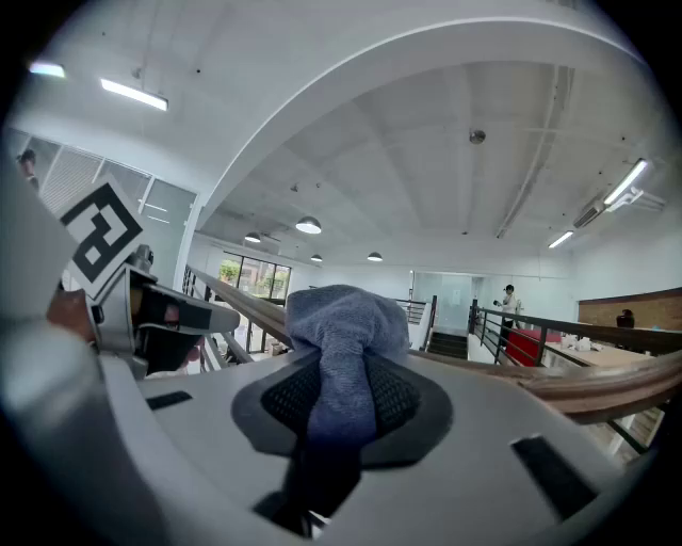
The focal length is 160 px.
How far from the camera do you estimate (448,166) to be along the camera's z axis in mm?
2557

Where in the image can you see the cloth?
[342, 331]

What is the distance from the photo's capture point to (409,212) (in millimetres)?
4691

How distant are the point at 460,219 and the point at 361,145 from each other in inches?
150.46

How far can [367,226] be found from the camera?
19.385ft

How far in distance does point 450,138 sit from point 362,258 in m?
5.670

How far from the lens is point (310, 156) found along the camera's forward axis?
296.0 cm

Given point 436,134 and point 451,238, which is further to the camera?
point 451,238

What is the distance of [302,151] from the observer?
284.1 centimetres

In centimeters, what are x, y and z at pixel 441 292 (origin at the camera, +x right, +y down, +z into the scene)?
(465.7, 109.4, 672.8)

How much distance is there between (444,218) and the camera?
4.446 meters

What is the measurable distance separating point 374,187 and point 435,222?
260.8 centimetres

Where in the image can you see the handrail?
[240,303]

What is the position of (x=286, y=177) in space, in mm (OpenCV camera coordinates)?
(-1382, -2299, 3610)

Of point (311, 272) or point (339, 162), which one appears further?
point (311, 272)

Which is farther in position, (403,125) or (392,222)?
(392,222)

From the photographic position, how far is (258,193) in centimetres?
430.2

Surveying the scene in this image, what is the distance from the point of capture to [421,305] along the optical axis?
598.6 cm

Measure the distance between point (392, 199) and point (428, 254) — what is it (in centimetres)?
287.5
